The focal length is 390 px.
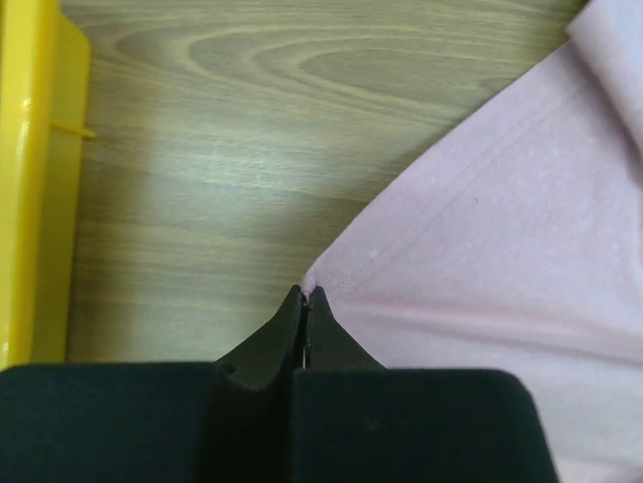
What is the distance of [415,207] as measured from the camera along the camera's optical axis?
211mm

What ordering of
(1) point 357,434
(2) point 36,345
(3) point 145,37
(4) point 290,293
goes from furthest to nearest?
(3) point 145,37, (2) point 36,345, (4) point 290,293, (1) point 357,434

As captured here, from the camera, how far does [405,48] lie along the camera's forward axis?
0.665 feet

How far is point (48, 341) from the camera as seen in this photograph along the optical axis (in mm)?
185

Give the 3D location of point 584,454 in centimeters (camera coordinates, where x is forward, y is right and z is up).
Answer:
(22.4, 15.0, -12.0)

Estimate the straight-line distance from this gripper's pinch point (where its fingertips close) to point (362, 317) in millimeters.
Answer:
71

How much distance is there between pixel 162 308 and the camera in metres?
0.209

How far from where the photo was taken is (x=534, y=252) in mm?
211

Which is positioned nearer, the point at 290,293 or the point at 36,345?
the point at 290,293

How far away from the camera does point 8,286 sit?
143 mm

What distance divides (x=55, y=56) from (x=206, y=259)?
0.350 feet

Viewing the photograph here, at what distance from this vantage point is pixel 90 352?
0.209 metres

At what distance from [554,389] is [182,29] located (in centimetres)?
27.8

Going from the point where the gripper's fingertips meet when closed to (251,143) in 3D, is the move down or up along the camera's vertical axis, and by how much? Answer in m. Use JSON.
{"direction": "up", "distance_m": 0.072}

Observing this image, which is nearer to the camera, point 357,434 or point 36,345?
point 357,434

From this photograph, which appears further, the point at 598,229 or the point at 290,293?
the point at 598,229

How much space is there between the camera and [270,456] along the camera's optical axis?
0.203ft

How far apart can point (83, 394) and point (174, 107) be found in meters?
0.195

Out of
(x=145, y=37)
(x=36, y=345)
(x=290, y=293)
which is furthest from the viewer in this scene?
(x=145, y=37)

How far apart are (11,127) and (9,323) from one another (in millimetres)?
72

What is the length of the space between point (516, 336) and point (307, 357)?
175mm

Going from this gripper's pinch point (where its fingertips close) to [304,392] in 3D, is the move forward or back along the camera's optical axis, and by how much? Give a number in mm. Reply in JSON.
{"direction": "back", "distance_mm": 116}

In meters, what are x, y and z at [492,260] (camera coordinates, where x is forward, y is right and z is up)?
(0.211, 0.091, -0.007)

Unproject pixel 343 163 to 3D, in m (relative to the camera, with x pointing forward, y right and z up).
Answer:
(0.207, 0.010, 0.043)

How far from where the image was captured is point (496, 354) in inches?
8.57

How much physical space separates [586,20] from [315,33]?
0.135 metres

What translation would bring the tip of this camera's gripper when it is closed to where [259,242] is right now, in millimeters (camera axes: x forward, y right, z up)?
(59, -28, 21)
